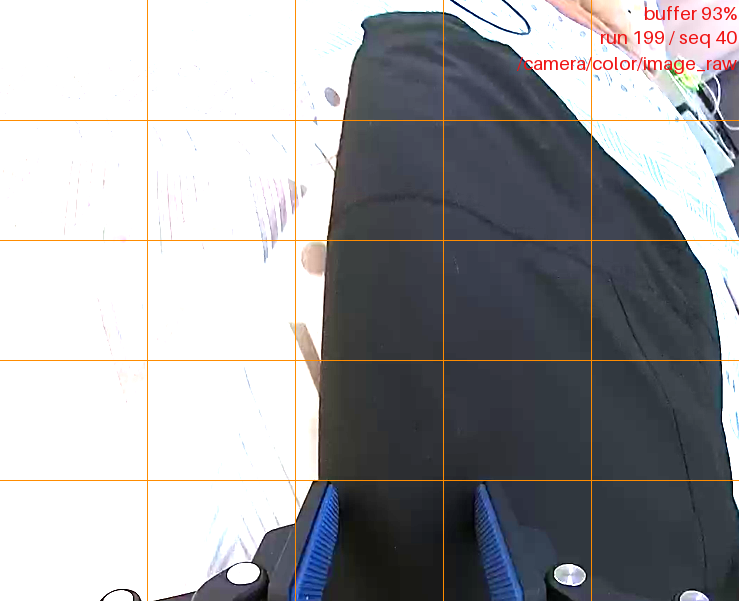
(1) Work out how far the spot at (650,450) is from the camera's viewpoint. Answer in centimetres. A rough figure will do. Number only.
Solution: 16
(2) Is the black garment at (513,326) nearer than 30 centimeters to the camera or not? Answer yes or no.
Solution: Yes
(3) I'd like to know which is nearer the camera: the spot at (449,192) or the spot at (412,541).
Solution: spot at (412,541)
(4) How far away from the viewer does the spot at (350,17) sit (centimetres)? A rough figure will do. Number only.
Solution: 30
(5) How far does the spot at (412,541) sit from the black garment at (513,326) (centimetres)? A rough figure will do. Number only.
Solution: 8
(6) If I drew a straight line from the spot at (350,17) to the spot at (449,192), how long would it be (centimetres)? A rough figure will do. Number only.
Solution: 24
